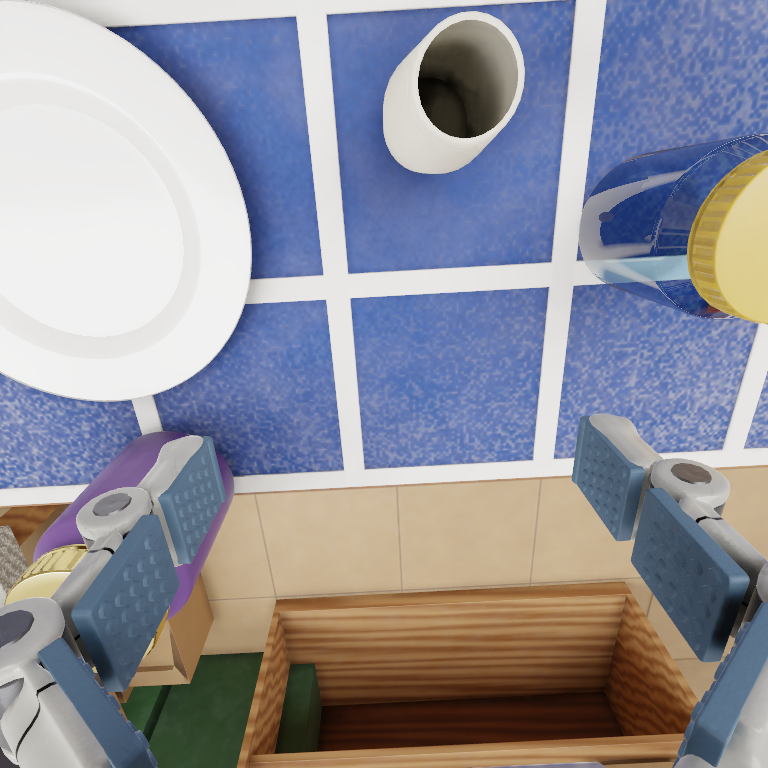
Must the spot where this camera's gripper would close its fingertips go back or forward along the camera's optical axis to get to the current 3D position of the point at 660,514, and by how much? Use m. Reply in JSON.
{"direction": "back", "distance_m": 0.042}

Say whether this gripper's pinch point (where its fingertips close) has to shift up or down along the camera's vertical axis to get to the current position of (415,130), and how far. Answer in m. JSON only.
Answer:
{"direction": "up", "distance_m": 0.112}

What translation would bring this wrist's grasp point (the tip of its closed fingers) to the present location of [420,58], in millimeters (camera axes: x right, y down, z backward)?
(8, -123, -4)

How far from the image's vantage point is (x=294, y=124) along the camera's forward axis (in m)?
0.26

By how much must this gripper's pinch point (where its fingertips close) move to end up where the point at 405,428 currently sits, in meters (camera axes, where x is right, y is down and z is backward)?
(0.012, 0.012, -0.208)

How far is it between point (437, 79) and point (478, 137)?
13.3cm

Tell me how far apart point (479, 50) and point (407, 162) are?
0.171 feet

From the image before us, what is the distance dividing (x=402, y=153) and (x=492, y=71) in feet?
0.15

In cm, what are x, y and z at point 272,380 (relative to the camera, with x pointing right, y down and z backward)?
(-8.0, -0.2, -32.8)

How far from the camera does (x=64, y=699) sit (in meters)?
0.07

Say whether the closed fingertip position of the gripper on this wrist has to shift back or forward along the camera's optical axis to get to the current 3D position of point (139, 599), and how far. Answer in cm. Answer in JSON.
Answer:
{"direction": "back", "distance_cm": 4.5}

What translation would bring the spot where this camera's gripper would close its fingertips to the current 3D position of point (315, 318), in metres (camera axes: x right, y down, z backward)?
(-0.050, -0.066, -0.172)

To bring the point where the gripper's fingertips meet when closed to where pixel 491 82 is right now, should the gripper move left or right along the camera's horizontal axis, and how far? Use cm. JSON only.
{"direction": "right", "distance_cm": 4.2}

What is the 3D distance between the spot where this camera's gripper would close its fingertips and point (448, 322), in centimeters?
19.0

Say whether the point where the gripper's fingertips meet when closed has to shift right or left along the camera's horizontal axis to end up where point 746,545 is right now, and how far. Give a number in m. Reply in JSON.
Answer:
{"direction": "right", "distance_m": 0.064}

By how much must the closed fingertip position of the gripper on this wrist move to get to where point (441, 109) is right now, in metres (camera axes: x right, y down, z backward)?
(0.029, -0.177, -0.120)

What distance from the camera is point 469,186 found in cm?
27.8

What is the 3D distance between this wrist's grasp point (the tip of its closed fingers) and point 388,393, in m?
0.20

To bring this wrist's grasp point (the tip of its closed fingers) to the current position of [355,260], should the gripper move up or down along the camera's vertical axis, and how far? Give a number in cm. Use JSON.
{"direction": "up", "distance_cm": 10.1}

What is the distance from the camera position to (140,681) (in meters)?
1.27
